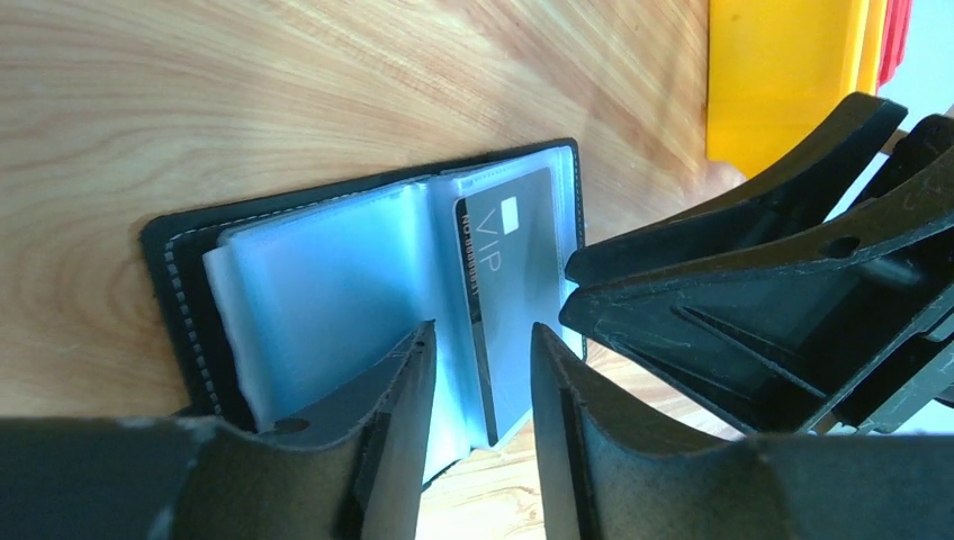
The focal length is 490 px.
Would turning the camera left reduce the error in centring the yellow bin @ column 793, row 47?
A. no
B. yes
A
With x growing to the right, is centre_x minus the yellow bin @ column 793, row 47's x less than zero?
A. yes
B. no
A
